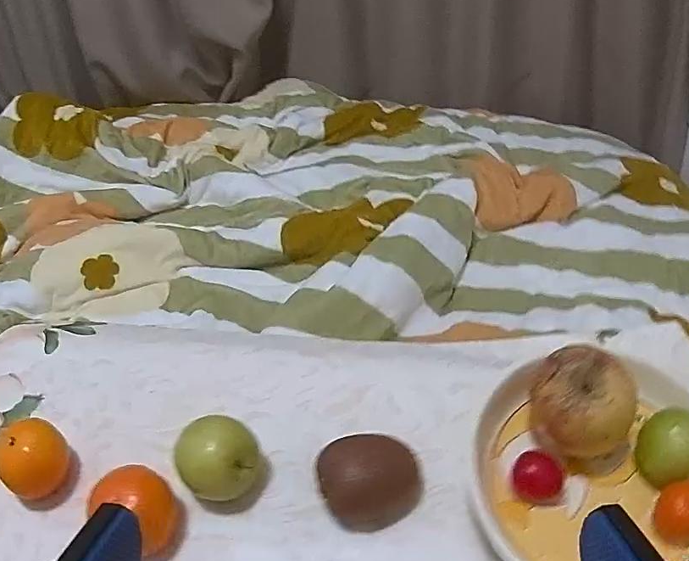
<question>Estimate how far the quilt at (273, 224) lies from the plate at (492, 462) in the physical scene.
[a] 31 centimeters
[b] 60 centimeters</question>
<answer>[b] 60 centimeters</answer>
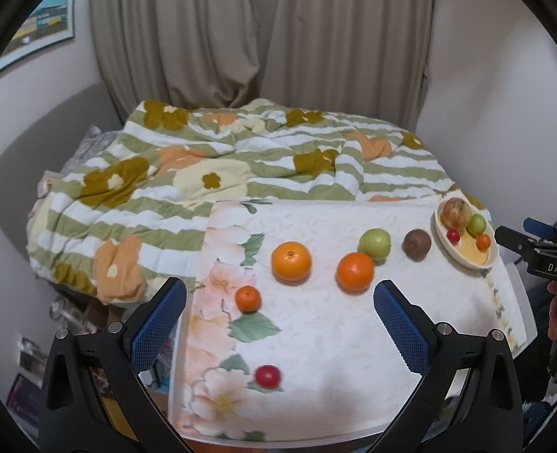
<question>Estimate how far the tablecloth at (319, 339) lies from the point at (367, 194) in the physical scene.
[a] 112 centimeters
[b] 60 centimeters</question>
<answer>[b] 60 centimeters</answer>
